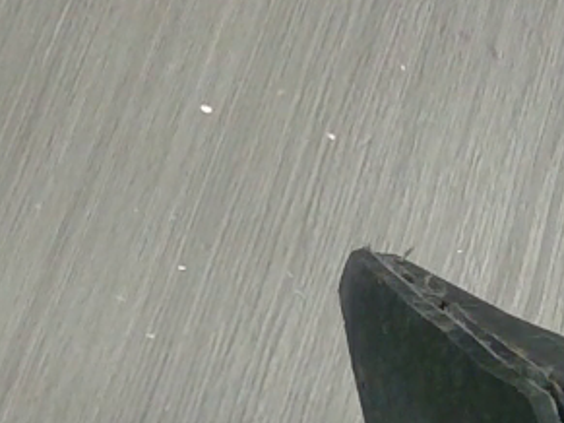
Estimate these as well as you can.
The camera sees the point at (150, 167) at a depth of 40.8 cm.
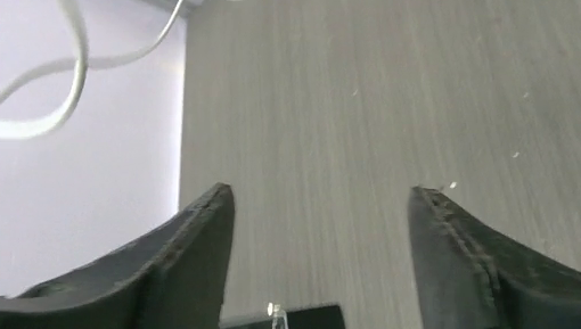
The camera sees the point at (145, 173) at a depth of 85.4 cm.
